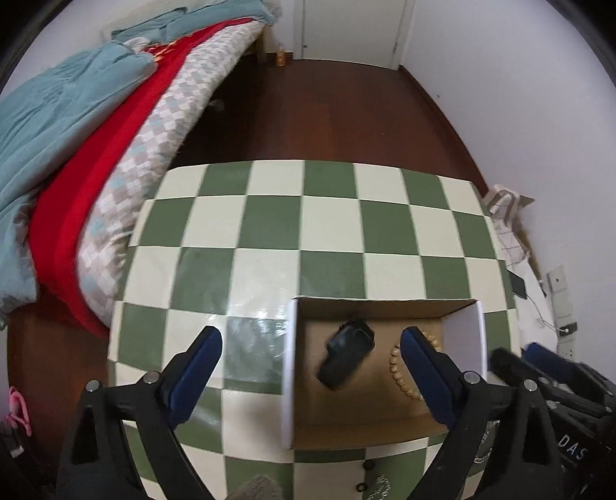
### Is the checkered table seen at column 331, row 227 nearer to the camera than the cardboard box seen at column 384, row 423, or the other way round? Answer in JSON.
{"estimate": "cardboard box"}

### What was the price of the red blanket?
The photo cannot show its price.

### I need to know which is nearer the camera, the point at column 273, row 75 or the point at column 376, row 418. Answer in JSON.
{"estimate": "point at column 376, row 418"}

### Report the point-to-point distance between the checkered table seen at column 331, row 227 and the cardboard box seen at column 384, row 423. Give it in m. No need to be exact. Answer in JSON.
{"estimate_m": 0.23}

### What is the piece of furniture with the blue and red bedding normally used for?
Sleeping or resting.

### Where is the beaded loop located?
Inside the open box.

